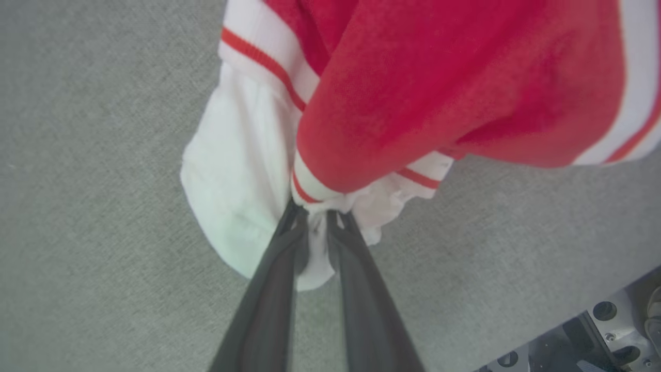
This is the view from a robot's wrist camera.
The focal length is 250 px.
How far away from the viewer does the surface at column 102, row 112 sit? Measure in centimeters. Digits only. 11.4
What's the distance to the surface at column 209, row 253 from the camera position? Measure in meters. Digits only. 0.116
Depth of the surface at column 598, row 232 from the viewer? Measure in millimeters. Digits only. 99
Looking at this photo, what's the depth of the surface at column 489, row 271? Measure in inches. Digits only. 4.2
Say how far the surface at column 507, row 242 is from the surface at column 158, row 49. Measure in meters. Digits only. 0.168
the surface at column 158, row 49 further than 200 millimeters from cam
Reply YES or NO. NO
